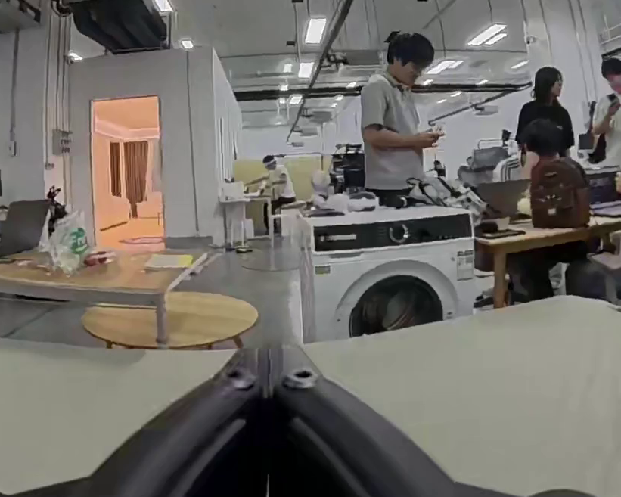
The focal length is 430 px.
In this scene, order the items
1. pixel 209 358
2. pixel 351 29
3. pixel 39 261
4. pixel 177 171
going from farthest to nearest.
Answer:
1. pixel 351 29
2. pixel 177 171
3. pixel 39 261
4. pixel 209 358

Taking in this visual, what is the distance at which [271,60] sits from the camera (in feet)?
25.764

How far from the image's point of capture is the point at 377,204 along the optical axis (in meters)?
1.761

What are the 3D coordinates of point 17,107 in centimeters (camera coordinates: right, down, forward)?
(-410.2, -181.1, 484.1)

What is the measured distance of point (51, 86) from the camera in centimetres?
505.0

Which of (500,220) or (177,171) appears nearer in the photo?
(500,220)

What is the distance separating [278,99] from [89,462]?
7945 mm

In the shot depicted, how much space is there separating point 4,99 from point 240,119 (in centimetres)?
423.7

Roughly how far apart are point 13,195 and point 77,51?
8.362 ft

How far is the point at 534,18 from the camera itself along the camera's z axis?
5770 millimetres

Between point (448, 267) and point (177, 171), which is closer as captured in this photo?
point (448, 267)

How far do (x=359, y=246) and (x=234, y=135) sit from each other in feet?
20.786

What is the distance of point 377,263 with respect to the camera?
145.9 centimetres

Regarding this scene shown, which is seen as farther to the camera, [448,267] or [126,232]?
[126,232]

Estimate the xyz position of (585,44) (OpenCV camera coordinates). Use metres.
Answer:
(4.446, -2.917, 5.413)

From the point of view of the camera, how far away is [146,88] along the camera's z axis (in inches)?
226.59

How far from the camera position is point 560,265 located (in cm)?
180.8

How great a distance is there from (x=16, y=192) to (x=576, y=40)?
8684 mm

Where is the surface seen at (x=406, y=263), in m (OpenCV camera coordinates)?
(0.329, 0.058, 1.471)

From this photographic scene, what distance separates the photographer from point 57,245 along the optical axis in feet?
3.604

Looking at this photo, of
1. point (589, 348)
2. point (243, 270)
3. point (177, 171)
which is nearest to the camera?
point (589, 348)

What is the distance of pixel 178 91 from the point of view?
5.855m

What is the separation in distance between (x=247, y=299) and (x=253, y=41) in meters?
6.157
